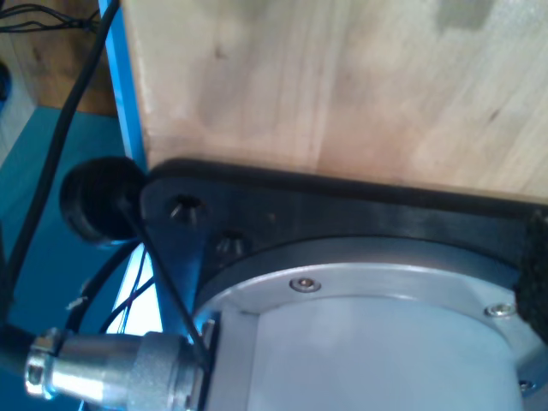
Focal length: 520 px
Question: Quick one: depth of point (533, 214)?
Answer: 12.5 cm

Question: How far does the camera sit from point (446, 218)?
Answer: 12.6 cm

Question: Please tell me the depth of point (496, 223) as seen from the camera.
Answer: 12.5 cm

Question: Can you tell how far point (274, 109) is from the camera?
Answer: 11.2 cm

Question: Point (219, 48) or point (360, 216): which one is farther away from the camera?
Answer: point (360, 216)

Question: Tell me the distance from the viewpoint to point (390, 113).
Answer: 11.0 cm

